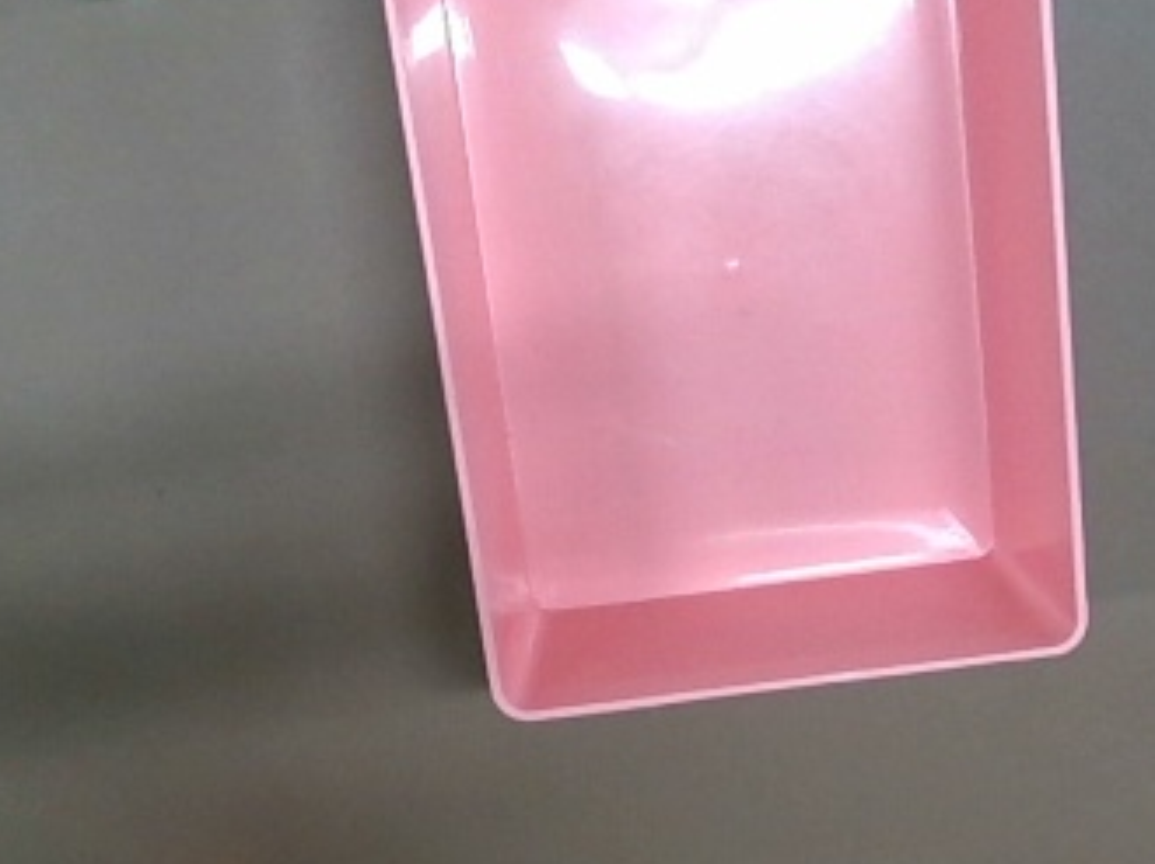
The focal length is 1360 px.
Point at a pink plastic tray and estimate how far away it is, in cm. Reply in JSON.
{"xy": [733, 92], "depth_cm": 59.3}
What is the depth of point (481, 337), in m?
0.588
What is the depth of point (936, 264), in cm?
60.9
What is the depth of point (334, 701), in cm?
65.1
